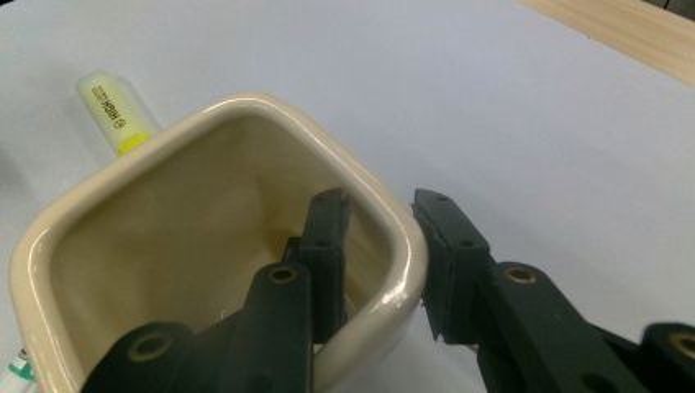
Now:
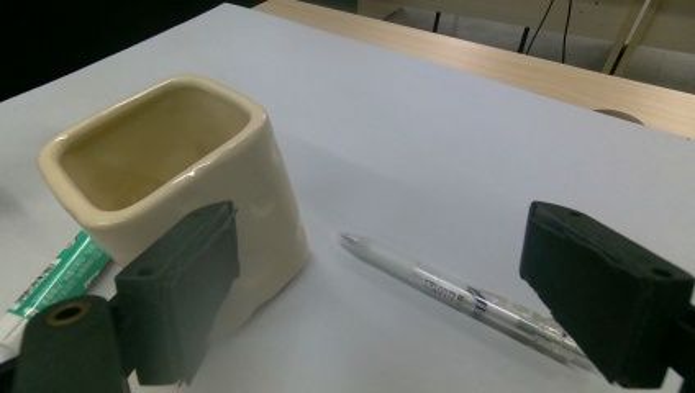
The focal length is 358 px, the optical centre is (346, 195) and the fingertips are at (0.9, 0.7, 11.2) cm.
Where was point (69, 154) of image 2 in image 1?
[67, 238]
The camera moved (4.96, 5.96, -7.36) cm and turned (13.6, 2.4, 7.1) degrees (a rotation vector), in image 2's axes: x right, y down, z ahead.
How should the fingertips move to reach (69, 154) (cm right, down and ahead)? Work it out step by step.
Match in image 1: (67, 238)
Lens distortion: small
Without the rotation = (67, 238) rotated by (-13.6, -2.4, -7.1) degrees = (34, 372)
Disparity in y = 372 − 154 = 218 px
Pixels from centre = 372 − 195 = 177 px
Depth = (focal length × move down − pixels from centre × move ahead) ÷ disparity = (358 × 5.96 − 177 × (-7.36)) ÷ 218 = (2133.68 − (-1302.72)) ÷ 218 = 3436.4 ÷ 218 = 15.8 cm
Right of the camera ≈ -12.4 cm
Down from the camera ≈ -1.8 cm
From the fingertips = (right, down, depth) − fingertips = (-12.4, -1.8, 15.8) − (0.9, 0.7, 11.2) = (-13.3, -2.5, 4.6) cm
Would closing now pinch that exact spot? no
